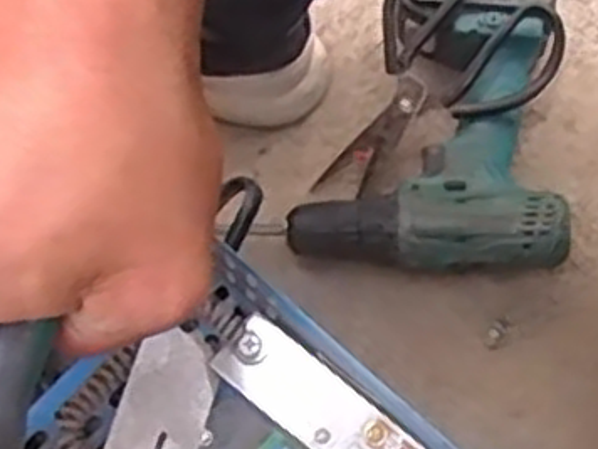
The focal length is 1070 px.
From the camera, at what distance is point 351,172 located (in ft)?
2.348

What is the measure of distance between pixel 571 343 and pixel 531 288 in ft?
0.146

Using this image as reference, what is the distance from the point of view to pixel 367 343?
0.680 meters

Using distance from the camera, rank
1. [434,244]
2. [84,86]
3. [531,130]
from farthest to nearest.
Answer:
[531,130], [434,244], [84,86]

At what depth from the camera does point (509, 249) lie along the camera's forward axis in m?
0.657

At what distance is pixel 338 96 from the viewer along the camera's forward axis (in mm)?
752

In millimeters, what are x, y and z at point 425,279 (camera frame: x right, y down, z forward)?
(82, 36, 692)

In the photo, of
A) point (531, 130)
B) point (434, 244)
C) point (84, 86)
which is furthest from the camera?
point (531, 130)

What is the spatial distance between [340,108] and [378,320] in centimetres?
15.5

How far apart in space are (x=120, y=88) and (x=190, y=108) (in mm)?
19

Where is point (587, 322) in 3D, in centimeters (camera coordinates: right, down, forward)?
(18.5, 6.2, 67.5)

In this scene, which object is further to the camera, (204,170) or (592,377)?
(592,377)

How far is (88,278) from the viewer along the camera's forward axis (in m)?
0.252

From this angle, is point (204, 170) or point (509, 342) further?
point (509, 342)

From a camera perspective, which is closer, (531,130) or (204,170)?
(204,170)

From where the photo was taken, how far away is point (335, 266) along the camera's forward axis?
0.696 m

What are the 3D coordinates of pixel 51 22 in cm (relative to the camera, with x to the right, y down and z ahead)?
(-5.4, -4.4, 24.5)

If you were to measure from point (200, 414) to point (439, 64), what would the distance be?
1.352 feet

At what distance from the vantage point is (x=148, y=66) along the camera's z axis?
0.822 ft

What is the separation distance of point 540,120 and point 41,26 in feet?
1.779

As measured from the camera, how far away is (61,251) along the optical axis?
9.63 inches

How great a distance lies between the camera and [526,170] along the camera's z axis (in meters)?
0.723

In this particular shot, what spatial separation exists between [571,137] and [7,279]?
553 mm
